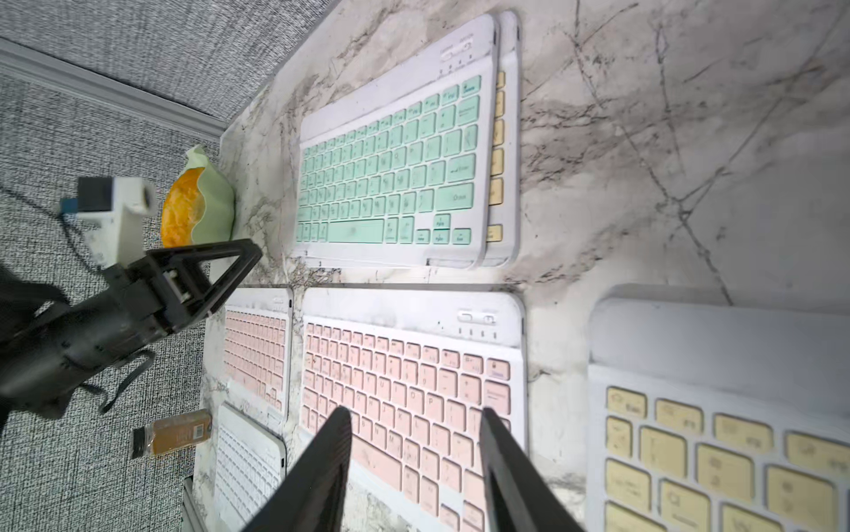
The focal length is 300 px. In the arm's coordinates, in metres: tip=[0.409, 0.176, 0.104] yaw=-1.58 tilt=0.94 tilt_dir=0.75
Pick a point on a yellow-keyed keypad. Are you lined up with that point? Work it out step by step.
Yellow-keyed keypad: at (724, 470)
Going straight down, the gripper lands at: (533, 380)
Error right in the picture ≈ 0.070 m
Error up in the picture ≈ -0.019 m
Picture right, in the arm's axes = (cos(yaw), sin(yaw)) = (cos(-1.58), sin(-1.58)) = (-0.009, -1.000)
Picture up, in the arm's axes = (-sin(yaw), cos(yaw)) = (1.000, -0.009)
Move = error right * picture right + error up * picture up = 0.070 * (-0.009, -1.000) + (-0.019) * (1.000, -0.009) = (-0.020, -0.070) m
New position = tip + move = (0.409, 0.176) + (-0.020, -0.070) = (0.389, 0.106) m
Length of the move = sqrt((-0.020)^2 + (-0.070)^2) = 0.073 m
Lined up (within 0.02 m)? 0.073 >= 0.02, so no
